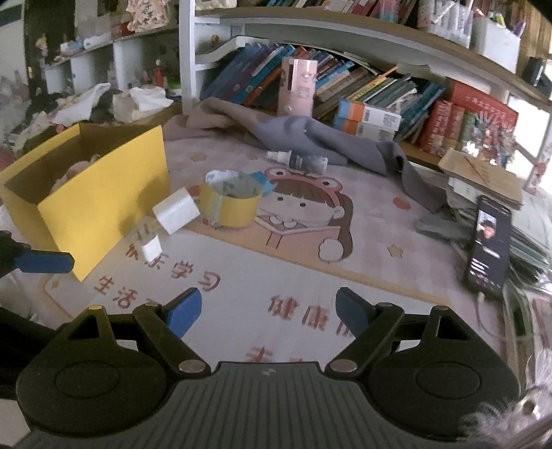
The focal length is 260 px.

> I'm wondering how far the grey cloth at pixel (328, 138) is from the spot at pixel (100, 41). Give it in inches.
approx. 40.5 in
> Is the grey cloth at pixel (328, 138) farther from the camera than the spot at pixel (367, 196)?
yes
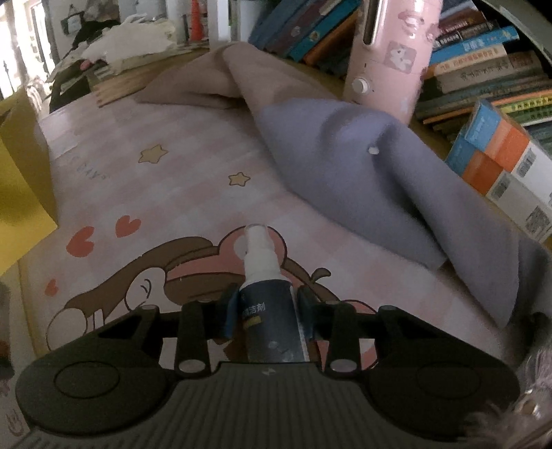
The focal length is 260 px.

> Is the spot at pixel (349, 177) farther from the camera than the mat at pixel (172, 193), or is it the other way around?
the mat at pixel (172, 193)
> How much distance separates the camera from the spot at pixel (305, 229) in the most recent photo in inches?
approx. 7.9 in
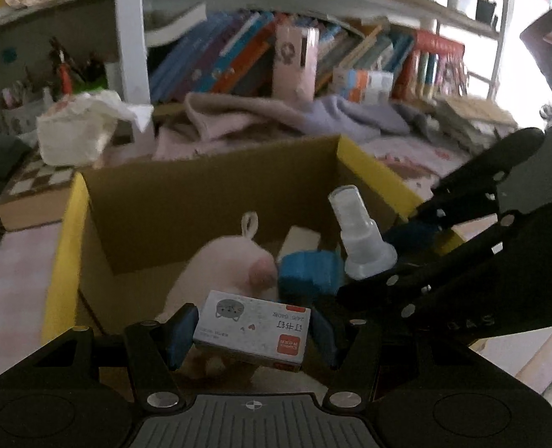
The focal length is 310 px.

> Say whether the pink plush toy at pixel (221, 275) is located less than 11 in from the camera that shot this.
yes
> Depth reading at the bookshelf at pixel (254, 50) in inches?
approx. 22.0 in
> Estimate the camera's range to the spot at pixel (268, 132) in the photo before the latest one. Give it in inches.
approx. 8.2 in
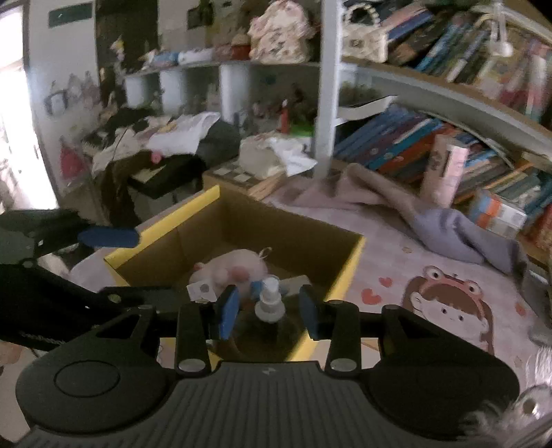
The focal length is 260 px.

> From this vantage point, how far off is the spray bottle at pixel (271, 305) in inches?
approx. 9.9 in
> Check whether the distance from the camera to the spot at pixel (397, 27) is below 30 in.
yes
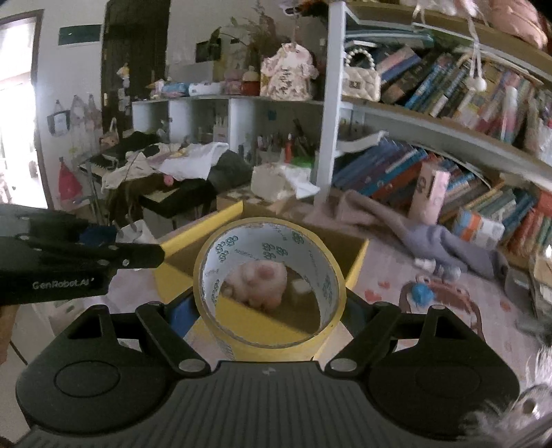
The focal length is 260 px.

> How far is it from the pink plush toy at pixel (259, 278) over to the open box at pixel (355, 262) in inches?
approx. 5.5 in
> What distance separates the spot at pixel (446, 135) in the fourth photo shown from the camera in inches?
approx. 18.2 in
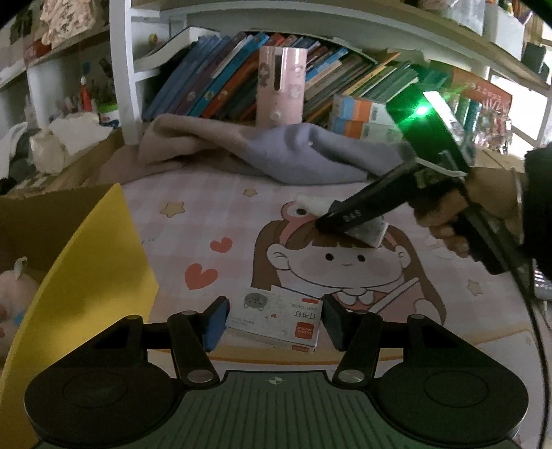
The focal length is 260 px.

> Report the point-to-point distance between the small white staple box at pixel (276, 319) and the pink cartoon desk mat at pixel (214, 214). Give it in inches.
approx. 8.4 in
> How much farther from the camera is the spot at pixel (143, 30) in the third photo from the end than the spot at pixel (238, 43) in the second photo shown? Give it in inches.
33.6 in
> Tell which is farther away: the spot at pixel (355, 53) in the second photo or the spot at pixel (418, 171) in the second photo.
the spot at pixel (355, 53) in the second photo
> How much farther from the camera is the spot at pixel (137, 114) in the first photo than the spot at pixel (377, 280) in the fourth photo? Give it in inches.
5.3 in
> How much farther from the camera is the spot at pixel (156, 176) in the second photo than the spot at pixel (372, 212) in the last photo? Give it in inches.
1.3 in
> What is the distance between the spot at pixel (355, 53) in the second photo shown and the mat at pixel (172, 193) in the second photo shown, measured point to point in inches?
approx. 9.0 in
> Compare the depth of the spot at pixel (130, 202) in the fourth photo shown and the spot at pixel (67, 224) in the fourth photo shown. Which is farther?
the spot at pixel (130, 202) in the fourth photo shown
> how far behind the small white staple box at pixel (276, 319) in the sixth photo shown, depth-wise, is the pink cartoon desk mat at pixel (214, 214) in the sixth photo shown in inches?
approx. 7.2 in
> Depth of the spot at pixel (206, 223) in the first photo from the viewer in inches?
approx. 13.6 in
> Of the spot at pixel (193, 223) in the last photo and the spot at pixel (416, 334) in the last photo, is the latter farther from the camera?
no
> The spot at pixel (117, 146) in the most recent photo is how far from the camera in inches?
approx. 18.0 in
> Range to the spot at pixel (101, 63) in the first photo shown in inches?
approx. 35.6 in
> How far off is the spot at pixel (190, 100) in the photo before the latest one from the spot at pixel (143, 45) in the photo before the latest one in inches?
approx. 35.6 in
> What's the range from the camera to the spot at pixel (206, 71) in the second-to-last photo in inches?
approx. 42.4 in
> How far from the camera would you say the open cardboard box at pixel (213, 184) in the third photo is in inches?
approx. 10.1 in
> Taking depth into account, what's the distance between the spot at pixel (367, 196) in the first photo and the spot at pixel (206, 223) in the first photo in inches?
approx. 10.9 in
